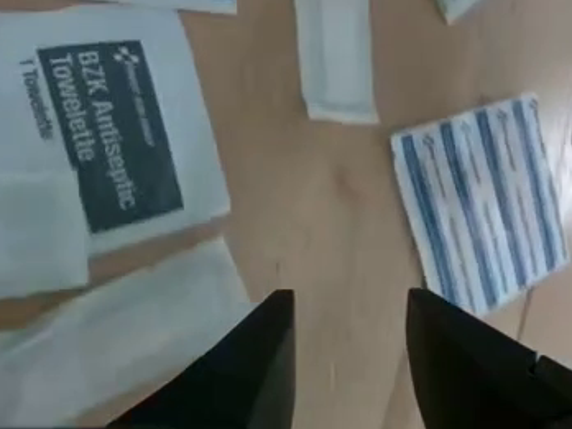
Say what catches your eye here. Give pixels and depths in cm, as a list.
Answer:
- blue-striped pack (480, 196): 16.0 cm
- white paper antiseptic towelette packet (68, 107): 10.7 cm

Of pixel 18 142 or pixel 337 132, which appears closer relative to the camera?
pixel 18 142

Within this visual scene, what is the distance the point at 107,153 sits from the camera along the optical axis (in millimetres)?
110

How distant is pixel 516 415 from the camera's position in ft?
0.200

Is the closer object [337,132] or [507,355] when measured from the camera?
[507,355]

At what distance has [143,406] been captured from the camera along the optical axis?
0.205 feet

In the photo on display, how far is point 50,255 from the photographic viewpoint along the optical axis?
104mm

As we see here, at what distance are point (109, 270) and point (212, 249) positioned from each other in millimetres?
22

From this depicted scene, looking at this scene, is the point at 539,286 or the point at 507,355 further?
the point at 539,286

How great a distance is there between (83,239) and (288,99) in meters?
0.057

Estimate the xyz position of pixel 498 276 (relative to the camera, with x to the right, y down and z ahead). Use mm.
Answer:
(66, 19, 162)

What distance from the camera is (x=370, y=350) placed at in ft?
0.454

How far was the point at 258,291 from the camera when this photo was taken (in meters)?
0.125

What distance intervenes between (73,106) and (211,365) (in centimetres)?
6.3

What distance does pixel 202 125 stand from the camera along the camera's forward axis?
0.393 feet

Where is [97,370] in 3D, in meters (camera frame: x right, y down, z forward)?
(-0.037, 0.031, 0.108)

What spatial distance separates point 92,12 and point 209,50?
25 mm

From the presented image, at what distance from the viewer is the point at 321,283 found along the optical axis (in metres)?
0.133
